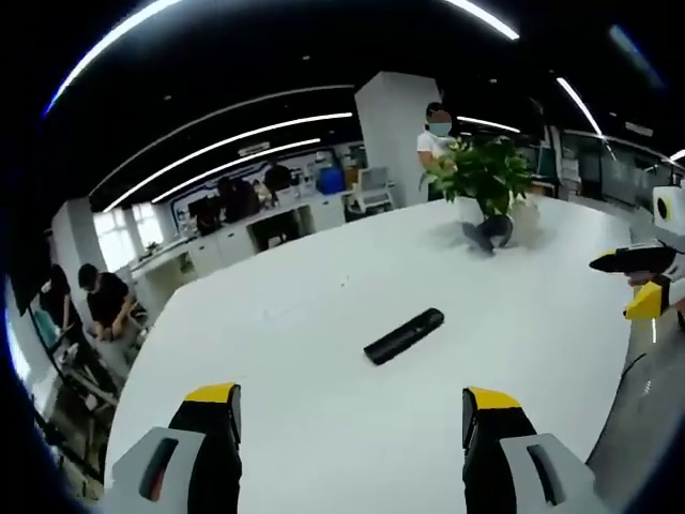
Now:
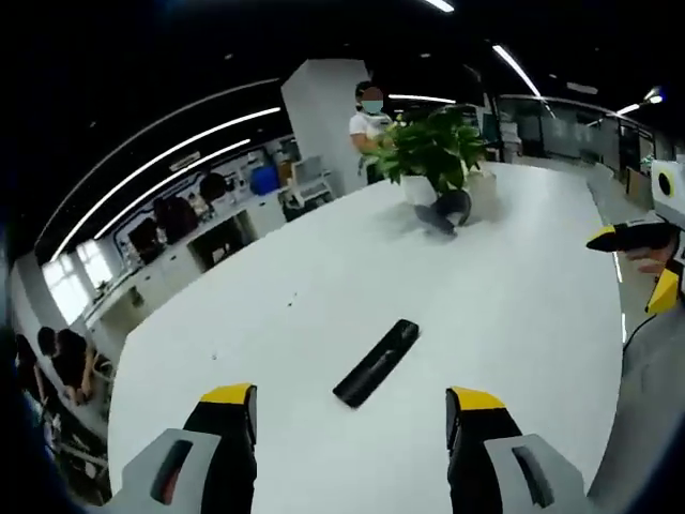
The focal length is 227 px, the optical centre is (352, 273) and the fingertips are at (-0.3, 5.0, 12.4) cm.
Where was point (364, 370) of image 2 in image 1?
[393, 338]
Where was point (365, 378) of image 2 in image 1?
[393, 344]
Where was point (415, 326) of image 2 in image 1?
[442, 315]
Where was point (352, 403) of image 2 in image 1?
[379, 361]
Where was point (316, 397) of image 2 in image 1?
[347, 354]
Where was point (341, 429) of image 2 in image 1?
[364, 380]
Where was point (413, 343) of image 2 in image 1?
[438, 327]
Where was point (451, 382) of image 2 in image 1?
[467, 378]
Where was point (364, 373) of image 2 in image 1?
[393, 340]
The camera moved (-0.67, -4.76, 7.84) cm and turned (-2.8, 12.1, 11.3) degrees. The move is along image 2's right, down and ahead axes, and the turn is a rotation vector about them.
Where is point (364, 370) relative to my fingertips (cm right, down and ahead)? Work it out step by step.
Match in image 1: (393, 338)
Lens distortion: too large to triangulate
Depth ≈ 27.7 cm
Right of the camera ≈ 1.6 cm
Down from the camera ≈ 12.7 cm
Offset = (right, down, depth) - fingertips = (1.6, 12.7, 27.7) - (-0.3, 5.0, 12.4) = (1.9, 7.7, 15.3) cm
Would closing now pinch that exact spot? no
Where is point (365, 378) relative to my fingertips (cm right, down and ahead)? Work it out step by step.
Match in image 1: (393, 344)
Lens distortion: too large to triangulate
Depth ≈ 26.8 cm
Right of the camera ≈ 1.7 cm
Down from the camera ≈ 13.5 cm
Offset = (right, down, depth) - fingertips = (1.7, 13.5, 26.8) - (-0.3, 5.0, 12.4) = (2.0, 8.5, 14.4) cm
Would closing now pinch that exact spot? no
